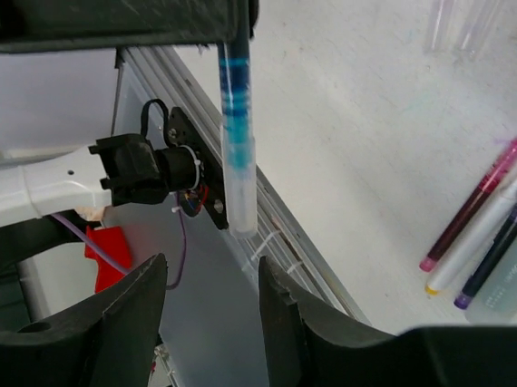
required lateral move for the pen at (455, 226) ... right
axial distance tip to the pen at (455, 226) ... 77 mm
